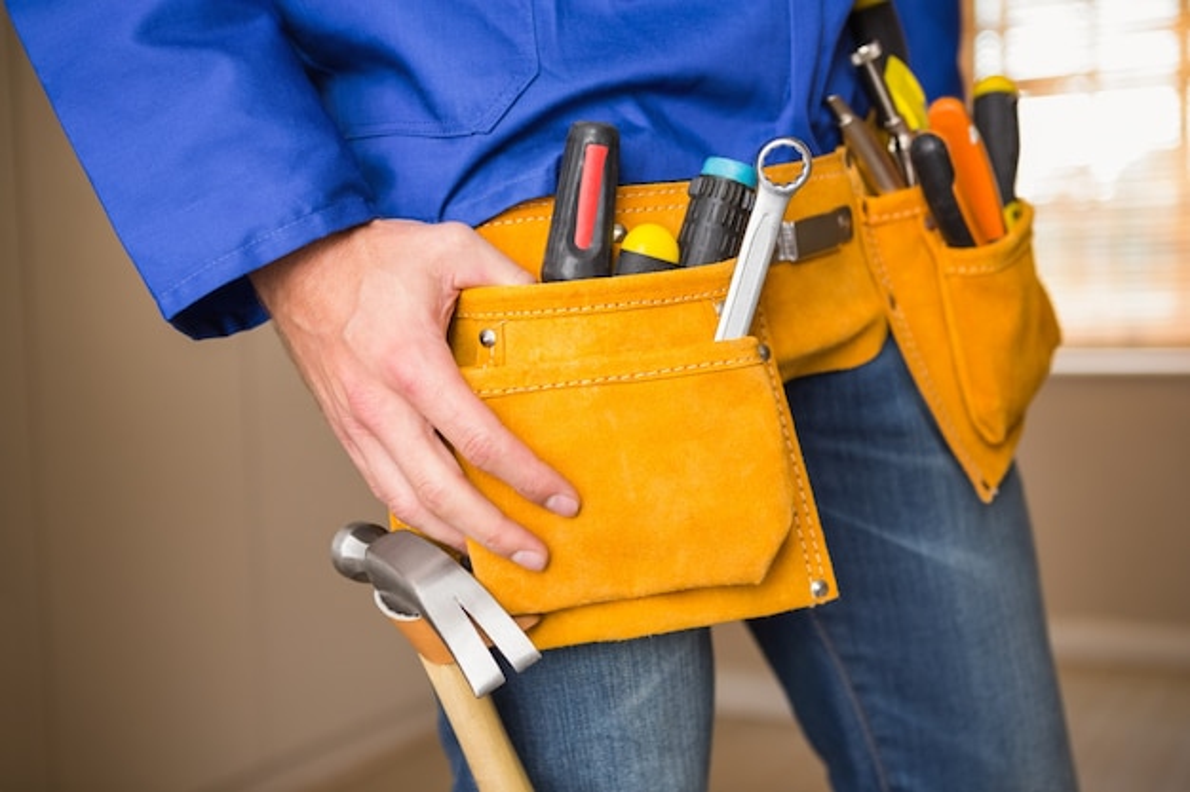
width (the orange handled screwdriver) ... 2.5cm
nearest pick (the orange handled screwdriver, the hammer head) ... The hammer head
